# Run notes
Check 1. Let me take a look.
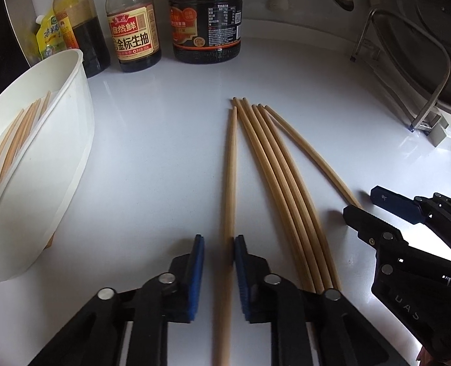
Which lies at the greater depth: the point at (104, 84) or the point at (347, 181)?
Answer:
the point at (104, 84)
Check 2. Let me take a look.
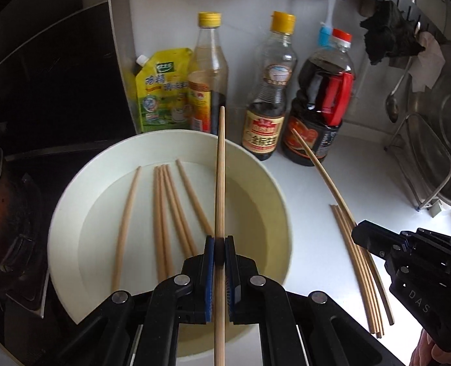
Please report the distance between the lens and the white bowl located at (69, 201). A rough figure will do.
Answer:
21 centimetres
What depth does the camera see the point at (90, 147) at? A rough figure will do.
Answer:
37 centimetres
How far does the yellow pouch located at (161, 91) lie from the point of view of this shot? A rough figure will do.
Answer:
35 centimetres
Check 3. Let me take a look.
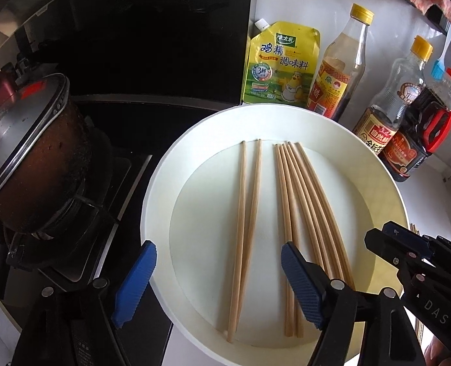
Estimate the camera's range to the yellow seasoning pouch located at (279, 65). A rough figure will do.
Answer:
31 centimetres
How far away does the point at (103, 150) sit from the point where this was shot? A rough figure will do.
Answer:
22 centimetres
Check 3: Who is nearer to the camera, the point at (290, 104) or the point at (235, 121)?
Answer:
the point at (235, 121)
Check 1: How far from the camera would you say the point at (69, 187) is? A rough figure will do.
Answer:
12 centimetres
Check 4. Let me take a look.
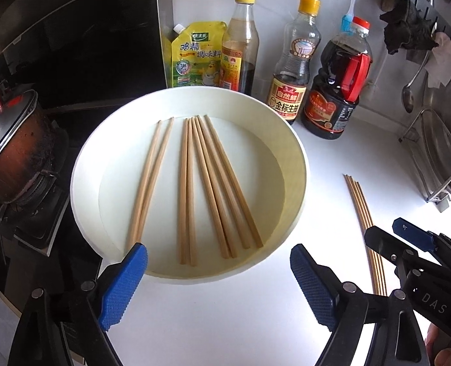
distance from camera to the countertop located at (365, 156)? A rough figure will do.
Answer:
36 centimetres
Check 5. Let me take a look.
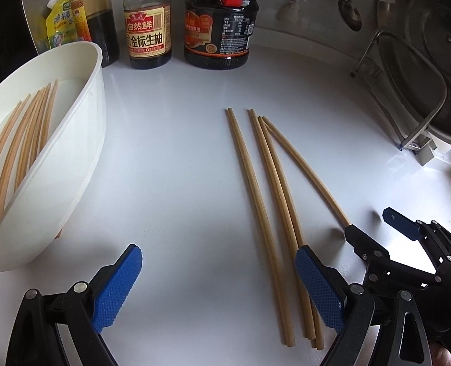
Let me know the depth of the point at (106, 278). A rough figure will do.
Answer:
7 centimetres
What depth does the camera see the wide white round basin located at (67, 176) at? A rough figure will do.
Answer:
10 centimetres
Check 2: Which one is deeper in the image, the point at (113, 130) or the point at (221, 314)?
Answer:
the point at (113, 130)
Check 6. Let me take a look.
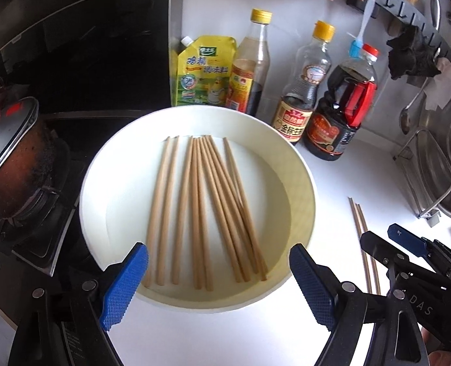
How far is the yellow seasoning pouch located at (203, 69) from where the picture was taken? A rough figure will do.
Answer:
37 centimetres
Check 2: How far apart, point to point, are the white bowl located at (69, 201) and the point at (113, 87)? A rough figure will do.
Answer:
21 centimetres
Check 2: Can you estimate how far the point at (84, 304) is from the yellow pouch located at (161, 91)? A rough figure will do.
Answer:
38 centimetres
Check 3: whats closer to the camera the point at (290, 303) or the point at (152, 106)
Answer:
the point at (290, 303)
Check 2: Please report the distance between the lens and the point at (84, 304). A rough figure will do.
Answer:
15 centimetres
